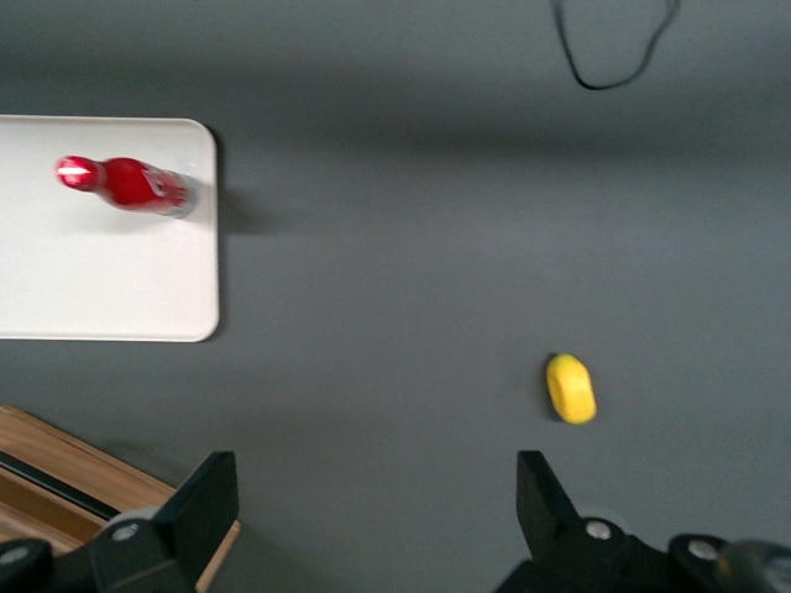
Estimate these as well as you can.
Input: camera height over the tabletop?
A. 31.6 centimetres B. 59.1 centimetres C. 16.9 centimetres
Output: B.
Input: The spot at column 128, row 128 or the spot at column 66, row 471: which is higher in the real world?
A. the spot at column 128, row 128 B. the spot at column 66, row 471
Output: B.
